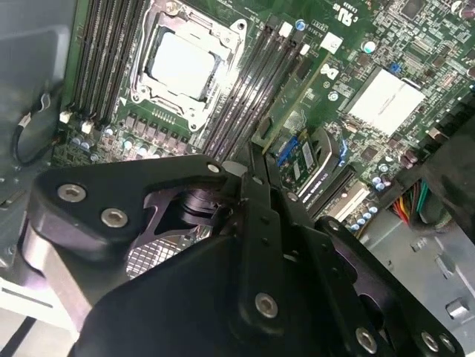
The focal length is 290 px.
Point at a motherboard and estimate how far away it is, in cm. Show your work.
Position in the image: (344, 87)
Edge pixels: (61, 114), (444, 114)
Span in the image = 444 - 61 = 383 px
Actual span ≈ 32.7 cm
Distance = focal length · actual span / span in the image = 290 · 32.7 / 383 = 24.8 cm
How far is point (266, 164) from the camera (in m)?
0.15
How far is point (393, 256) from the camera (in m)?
0.27
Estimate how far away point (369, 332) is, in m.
0.07
